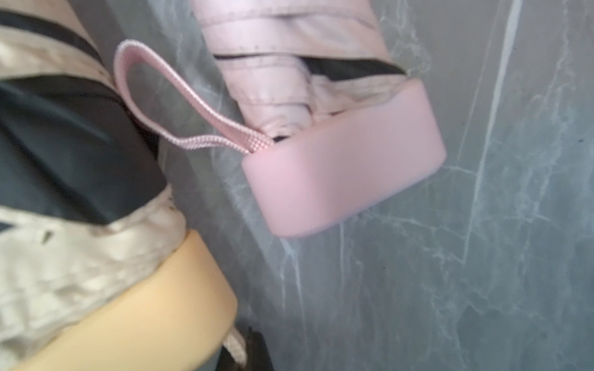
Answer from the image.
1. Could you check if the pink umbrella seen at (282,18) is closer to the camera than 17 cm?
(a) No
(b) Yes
(b) Yes
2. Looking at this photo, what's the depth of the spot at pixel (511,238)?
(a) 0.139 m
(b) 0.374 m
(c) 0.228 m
(a) 0.139 m
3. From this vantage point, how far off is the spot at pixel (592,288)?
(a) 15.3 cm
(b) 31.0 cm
(a) 15.3 cm
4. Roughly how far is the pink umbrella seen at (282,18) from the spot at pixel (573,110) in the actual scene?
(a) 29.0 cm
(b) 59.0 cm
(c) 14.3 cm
(c) 14.3 cm
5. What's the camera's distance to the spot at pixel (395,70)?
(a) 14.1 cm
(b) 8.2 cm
(b) 8.2 cm
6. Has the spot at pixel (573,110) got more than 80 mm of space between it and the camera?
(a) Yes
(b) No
(a) Yes
